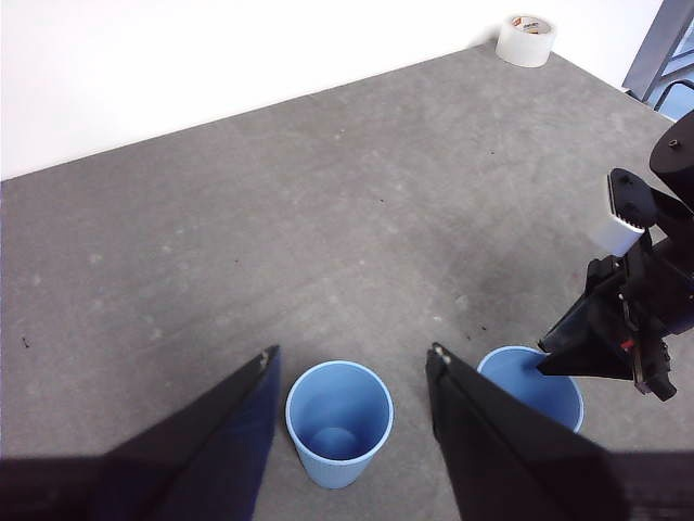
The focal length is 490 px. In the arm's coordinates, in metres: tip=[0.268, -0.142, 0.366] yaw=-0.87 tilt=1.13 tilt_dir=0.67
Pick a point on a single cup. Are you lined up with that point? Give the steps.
Single cup: pixel (338, 424)
Spot straight below the gripper: below the picture
Offset right in the picture ≈ 0.002 m
Offset up in the picture ≈ 0.149 m
Picture right, in the arm's axes = (cos(yaw), sin(yaw)) = (cos(-0.87), sin(-0.87)) = (0.645, -0.764)
Picture up, in the arm's axes = (-sin(yaw), cos(yaw)) = (0.764, 0.645)
Move = offset right × picture right + offset up × picture up = 0.002 × (0.645, -0.764) + 0.149 × (0.764, 0.645) = (0.115, 0.095) m
New position = tip + move = (0.268, -0.142) + (0.115, 0.095) = (0.383, -0.047) m
Length of the move = √(0.115² + 0.095²) = 0.149 m
Lined up (within 0.02 m)? 0.149 ≥ 0.02, so no
